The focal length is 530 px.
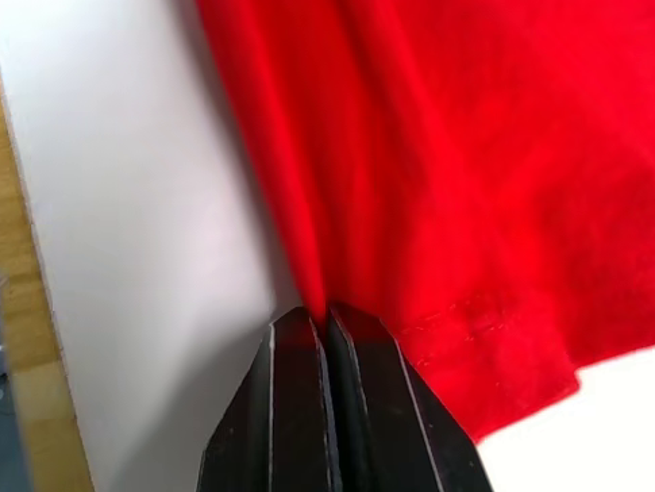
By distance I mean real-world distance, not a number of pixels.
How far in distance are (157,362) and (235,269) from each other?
22 mm

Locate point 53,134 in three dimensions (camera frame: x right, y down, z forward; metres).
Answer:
(-0.054, -0.022, 0.101)

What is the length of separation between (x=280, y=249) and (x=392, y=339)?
0.032 metres

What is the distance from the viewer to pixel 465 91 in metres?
0.115

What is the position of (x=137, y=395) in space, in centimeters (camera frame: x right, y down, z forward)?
(-3.3, 2.6, 8.8)

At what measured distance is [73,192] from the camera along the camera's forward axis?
3.86 inches

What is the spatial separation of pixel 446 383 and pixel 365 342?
28mm

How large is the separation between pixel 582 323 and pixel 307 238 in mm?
58

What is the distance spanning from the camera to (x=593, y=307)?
0.355 ft

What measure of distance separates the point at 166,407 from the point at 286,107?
6.1 centimetres

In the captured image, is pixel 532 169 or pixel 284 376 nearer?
pixel 284 376

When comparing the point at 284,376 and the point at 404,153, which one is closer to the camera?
the point at 284,376

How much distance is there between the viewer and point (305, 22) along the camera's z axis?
11.1 centimetres

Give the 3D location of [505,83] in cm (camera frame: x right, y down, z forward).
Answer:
(3.8, -3.5, 11.7)

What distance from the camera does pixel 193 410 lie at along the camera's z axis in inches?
3.53

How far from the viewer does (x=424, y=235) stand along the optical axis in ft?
0.325

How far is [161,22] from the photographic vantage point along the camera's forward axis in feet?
0.371

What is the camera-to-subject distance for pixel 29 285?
92mm

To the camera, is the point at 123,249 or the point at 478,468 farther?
the point at 123,249

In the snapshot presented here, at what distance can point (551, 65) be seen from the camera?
0.121m

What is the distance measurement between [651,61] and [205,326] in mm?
119
